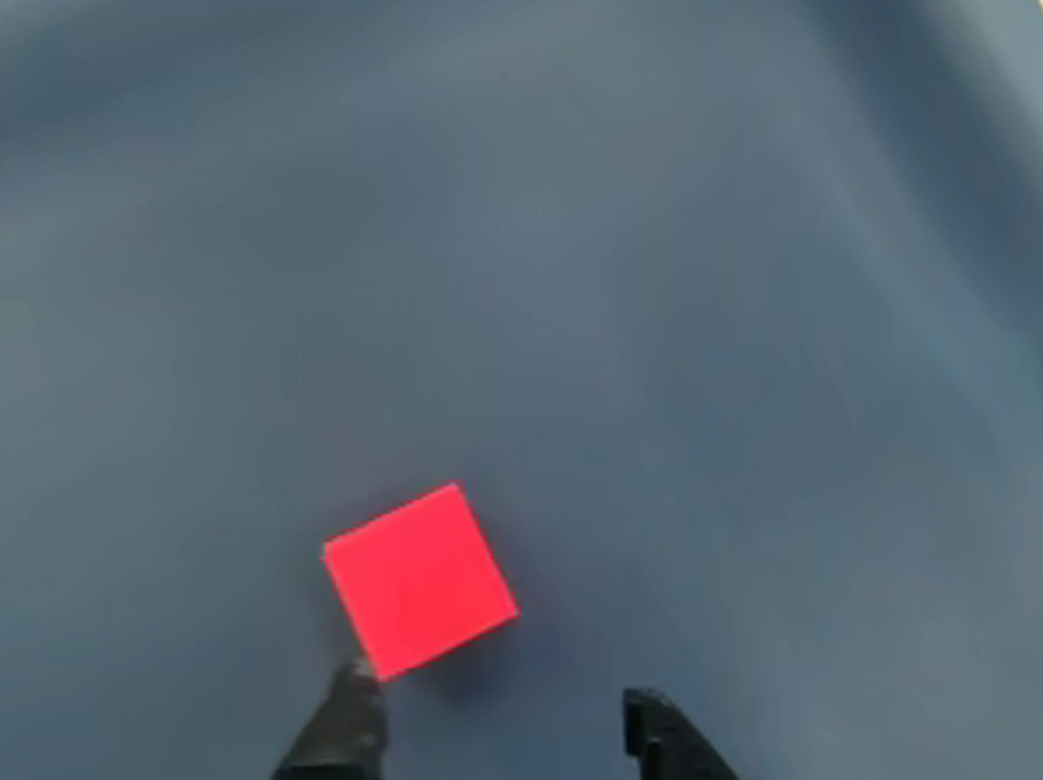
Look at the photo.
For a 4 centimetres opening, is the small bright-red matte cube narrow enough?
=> yes
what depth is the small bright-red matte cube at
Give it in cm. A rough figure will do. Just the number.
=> 17
